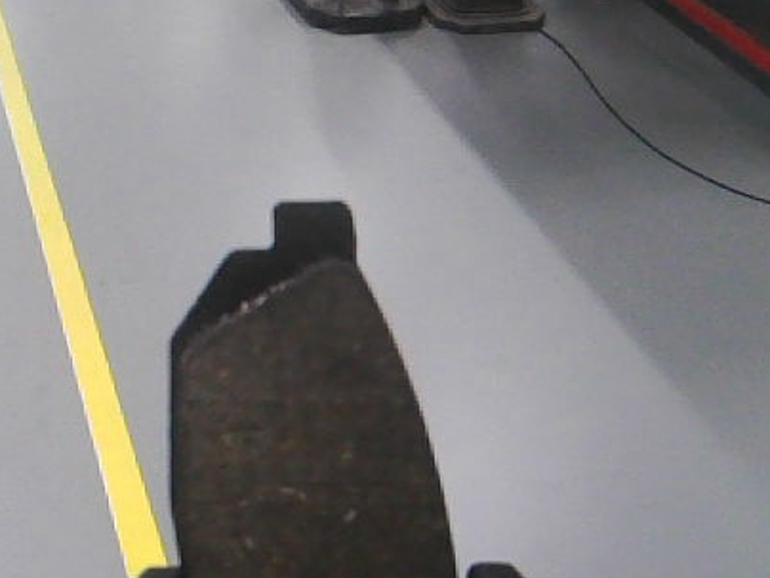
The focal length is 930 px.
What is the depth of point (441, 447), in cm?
154.1
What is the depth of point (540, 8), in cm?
286.2
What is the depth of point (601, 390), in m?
1.684
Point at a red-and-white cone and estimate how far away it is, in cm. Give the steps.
Location: (338, 4)
Edge pixels: (292, 5), (422, 5)
Size in pixels = 422 - 292 = 130 px
Physical size ≈ 37.7 cm
Depth = focal length * physical size / size in pixels = 930 * 37.7 / 130 = 269.7 cm
